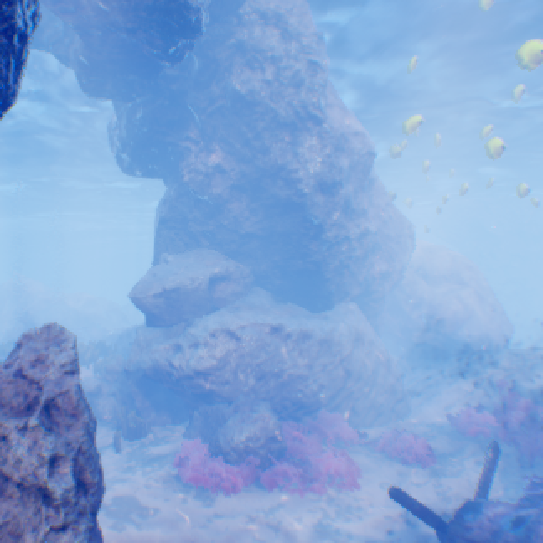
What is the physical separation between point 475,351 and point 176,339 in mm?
13577

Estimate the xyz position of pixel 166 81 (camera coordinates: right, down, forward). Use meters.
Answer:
(-3.10, -5.55, 15.03)

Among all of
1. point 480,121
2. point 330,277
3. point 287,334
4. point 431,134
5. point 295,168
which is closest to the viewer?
point 287,334

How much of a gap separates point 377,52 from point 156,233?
1043 cm

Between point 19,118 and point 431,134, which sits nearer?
point 19,118

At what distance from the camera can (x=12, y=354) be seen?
5.87 m

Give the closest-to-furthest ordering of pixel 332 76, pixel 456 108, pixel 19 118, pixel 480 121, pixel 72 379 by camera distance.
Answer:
pixel 72 379
pixel 332 76
pixel 19 118
pixel 456 108
pixel 480 121

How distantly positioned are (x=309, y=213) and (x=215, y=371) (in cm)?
547

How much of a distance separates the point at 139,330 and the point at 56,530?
35.3 ft

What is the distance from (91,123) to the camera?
25674 millimetres

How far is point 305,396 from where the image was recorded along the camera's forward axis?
1500 cm

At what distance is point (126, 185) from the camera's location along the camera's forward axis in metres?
40.4

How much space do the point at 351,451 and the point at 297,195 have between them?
709 centimetres

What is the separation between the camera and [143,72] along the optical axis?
45.5 feet

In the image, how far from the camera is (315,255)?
17.0 m

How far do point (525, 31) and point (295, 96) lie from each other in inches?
362

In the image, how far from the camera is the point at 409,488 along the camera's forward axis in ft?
43.0

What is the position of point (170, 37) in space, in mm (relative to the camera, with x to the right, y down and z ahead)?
(-2237, -5088, 11178)

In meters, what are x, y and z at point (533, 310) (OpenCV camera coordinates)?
(22.00, 3.19, 50.27)

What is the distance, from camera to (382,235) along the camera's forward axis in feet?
67.8

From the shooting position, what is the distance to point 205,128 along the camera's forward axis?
16.1 m

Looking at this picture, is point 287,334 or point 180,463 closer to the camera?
point 180,463

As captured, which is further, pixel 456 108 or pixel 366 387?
pixel 456 108
